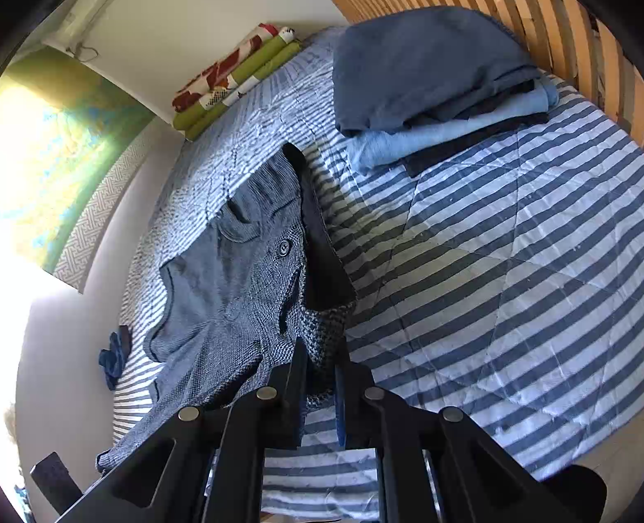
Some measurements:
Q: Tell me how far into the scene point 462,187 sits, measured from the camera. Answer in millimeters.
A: 205 millimeters or so.
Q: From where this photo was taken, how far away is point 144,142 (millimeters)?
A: 1154 millimeters.
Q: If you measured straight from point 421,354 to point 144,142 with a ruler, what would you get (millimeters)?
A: Approximately 1738 millimeters.
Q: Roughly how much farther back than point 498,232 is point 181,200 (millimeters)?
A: Estimated 563 millimeters.
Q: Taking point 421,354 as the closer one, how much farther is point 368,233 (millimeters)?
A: About 78 millimeters further away.
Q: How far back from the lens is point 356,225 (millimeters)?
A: I'd say 259 millimeters.
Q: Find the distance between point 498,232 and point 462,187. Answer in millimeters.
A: Estimated: 59 millimeters.
